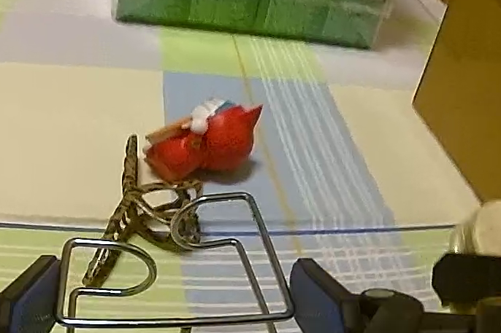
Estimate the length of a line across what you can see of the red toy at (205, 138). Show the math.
Actual size ≈ 6.7 cm
Edges: (145, 150), (254, 129)
Size in pixels = √((254 - 145)² + (150 - 129)²) = 111 px
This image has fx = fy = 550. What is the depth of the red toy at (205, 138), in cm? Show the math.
Depth = focal length × actual size / size in pixels = 550 × 6.7 / 111 = 33.2 cm
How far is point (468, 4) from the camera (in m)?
0.38
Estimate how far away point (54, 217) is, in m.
0.30
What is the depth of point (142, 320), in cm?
24.8
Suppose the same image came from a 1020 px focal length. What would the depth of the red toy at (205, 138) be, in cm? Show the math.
Depth = focal length × actual size / size in pixels = 1020 × 6.7 / 111 = 61.6 cm
